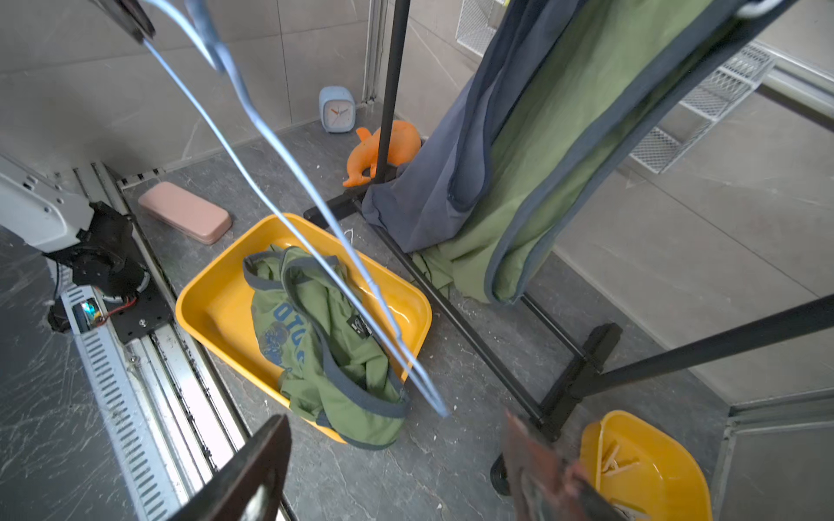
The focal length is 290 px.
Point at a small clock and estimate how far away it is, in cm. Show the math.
Location: (337, 107)
Edge pixels: (319, 109), (355, 109)
Size in pixels = 355 - 319 = 36 px
Real size: about 9.0 cm
Distance = focal length * real size / size in pixels = 290 * 9.0 / 36 = 72.5 cm
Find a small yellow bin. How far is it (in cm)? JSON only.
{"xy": [215, 299], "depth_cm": 49.5}
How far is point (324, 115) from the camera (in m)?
0.761
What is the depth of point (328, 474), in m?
0.411
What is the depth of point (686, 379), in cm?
60.5
